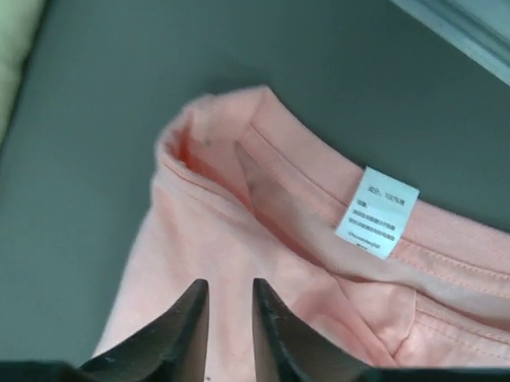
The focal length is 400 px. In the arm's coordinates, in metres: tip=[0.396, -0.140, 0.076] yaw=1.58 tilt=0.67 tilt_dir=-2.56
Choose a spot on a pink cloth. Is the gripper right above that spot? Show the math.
Pink cloth: at (252, 194)
Where the gripper would land: (264, 249)
Gap right in the image ≈ -0.012 m
Gap up in the image ≈ 0.023 m
Image right, in the arm's axes = (cos(yaw), sin(yaw)) = (cos(1.58), sin(1.58)) = (-0.009, 1.000)
Image up, in the arm's axes = (-sin(yaw), cos(yaw)) = (-1.000, -0.009)
Move = gap right × image right + gap up × image up = -0.012 × (-0.009, 1.000) + 0.023 × (-1.000, -0.009) = (-0.023, -0.012) m
Goal = tip + move = (0.396, -0.140) + (-0.023, -0.012) = (0.373, -0.152) m
Distance to move = √((-0.023)² + (-0.012)²) = 0.026 m
Lined up (within 0.02 m)? 0.026 ≥ 0.02, so no
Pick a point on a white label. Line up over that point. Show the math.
White label: at (378, 212)
Where the gripper would land: (264, 249)
Gap right in the image ≈ 0.046 m
Gap up in the image ≈ 0.022 m
Image right, in the arm's axes = (cos(yaw), sin(yaw)) = (cos(1.58), sin(1.58)) = (-0.009, 1.000)
Image up, in the arm's axes = (-sin(yaw), cos(yaw)) = (-1.000, -0.009)
Move = gap right × image right + gap up × image up = 0.046 × (-0.009, 1.000) + 0.022 × (-1.000, -0.009) = (-0.022, 0.046) m
Goal = tip + move = (0.396, -0.140) + (-0.022, 0.046) = (0.374, -0.094) m
Distance to move = √((-0.022)² + 0.046²) = 0.051 m
Already lined up (within 0.02 m)? 0.051 ≥ 0.02, so no
